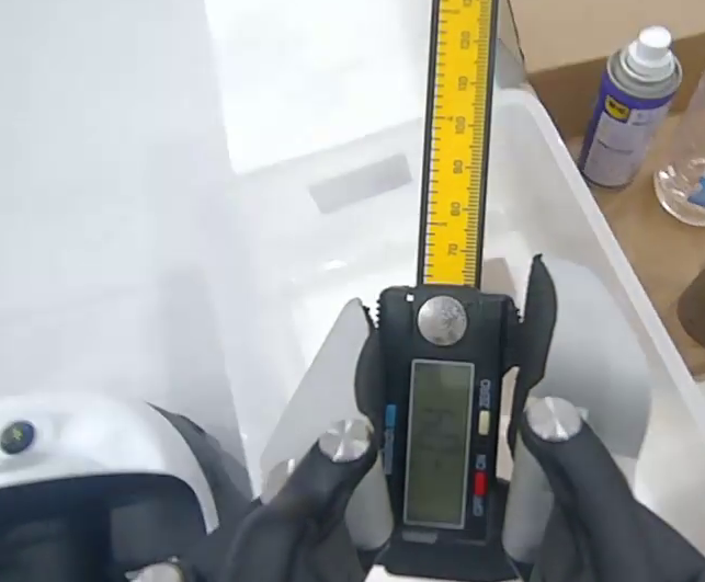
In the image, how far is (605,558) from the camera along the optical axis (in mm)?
62

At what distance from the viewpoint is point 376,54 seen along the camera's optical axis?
455 mm

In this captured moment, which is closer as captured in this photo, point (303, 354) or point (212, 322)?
point (303, 354)

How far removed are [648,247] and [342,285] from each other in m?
0.213

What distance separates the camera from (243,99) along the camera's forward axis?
1.509 ft

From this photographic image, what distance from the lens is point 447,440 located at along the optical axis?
0.377 feet

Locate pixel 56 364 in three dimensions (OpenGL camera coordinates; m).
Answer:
(-0.630, -0.159, -1.230)

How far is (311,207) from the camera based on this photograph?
1.033 ft

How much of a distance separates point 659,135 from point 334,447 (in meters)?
0.398

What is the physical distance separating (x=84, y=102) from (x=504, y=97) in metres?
1.560

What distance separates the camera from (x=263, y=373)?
0.915ft

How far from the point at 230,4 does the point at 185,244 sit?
856mm

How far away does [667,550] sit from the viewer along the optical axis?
0.223 ft

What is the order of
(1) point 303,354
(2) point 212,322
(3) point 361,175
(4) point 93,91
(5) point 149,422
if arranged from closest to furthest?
1. (3) point 361,175
2. (1) point 303,354
3. (5) point 149,422
4. (2) point 212,322
5. (4) point 93,91

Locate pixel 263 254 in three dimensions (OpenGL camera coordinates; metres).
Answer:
(-0.051, 0.021, -0.326)

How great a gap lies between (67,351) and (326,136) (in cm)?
103.6

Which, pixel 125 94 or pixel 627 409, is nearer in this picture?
pixel 627 409

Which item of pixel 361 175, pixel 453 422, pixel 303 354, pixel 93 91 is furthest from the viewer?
pixel 93 91

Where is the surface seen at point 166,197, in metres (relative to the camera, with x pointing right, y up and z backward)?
(-0.445, 0.225, -1.377)

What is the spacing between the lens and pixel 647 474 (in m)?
0.258

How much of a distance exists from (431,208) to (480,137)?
2.0 cm

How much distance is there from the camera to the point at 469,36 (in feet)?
0.396

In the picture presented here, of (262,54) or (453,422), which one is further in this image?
(262,54)
